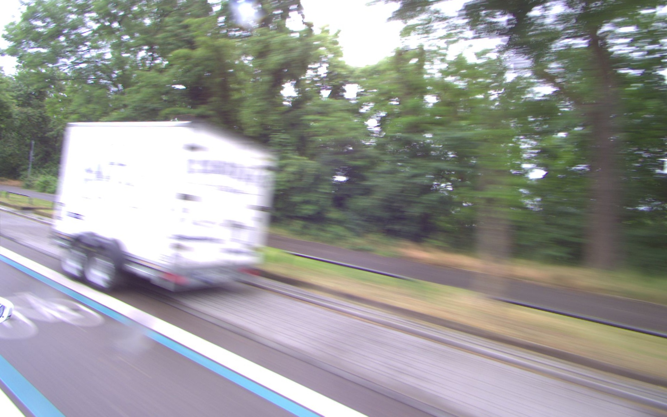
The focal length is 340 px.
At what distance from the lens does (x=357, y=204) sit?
13950 mm

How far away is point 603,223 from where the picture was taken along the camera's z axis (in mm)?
9823

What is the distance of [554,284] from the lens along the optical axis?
9.39 meters

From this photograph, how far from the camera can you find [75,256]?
17.8 ft

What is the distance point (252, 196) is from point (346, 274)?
288cm

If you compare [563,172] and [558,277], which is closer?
[558,277]

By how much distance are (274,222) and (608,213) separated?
12.7 metres

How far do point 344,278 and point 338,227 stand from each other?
20.5ft

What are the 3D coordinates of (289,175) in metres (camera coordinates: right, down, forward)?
(-2.06, -1.83, 15.39)

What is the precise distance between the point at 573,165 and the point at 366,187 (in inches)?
408

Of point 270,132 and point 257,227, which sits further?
point 270,132

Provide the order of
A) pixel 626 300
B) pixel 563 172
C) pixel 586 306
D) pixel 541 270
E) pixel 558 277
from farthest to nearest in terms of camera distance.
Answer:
pixel 563 172
pixel 541 270
pixel 558 277
pixel 626 300
pixel 586 306

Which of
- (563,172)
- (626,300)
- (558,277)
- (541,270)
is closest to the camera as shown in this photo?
(626,300)

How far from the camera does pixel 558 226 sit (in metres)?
12.0

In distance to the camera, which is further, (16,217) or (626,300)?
(16,217)

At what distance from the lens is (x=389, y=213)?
12966 millimetres

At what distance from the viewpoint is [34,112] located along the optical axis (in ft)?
109

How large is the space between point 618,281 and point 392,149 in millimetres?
8189

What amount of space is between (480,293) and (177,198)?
20.8 feet

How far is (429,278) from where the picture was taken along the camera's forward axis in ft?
29.0

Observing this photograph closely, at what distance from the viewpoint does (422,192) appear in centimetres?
1190

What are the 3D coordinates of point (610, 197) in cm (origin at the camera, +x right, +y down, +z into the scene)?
(777, -54, 966)

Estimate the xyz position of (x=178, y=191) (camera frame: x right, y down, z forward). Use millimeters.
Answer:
(-2114, -337, 4641)
